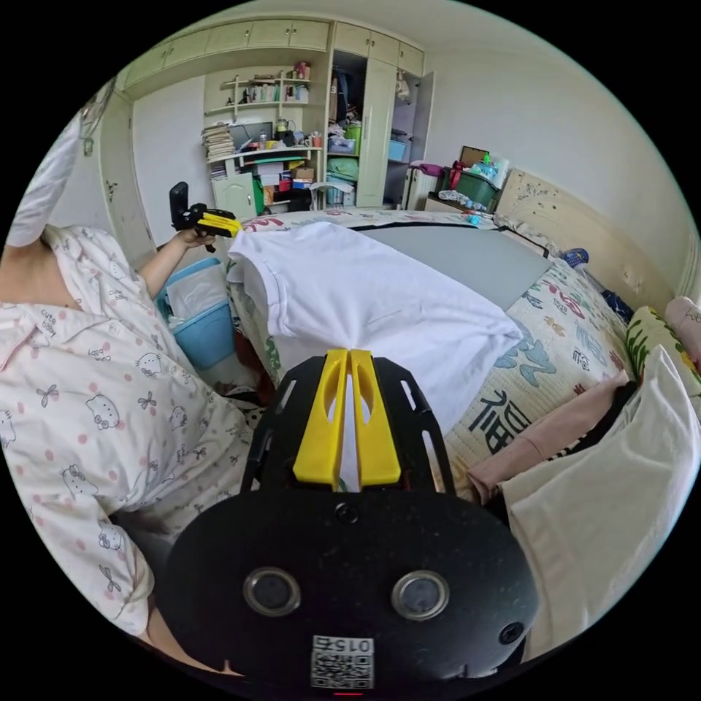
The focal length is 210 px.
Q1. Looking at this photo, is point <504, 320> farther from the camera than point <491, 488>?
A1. Yes.

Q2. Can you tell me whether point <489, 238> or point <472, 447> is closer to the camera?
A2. Point <472, 447>.

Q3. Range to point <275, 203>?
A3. 107.8 in.

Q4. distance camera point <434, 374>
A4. 12.5 in.

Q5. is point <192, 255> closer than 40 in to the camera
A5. No.

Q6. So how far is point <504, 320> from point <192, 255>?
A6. 135.9 in.

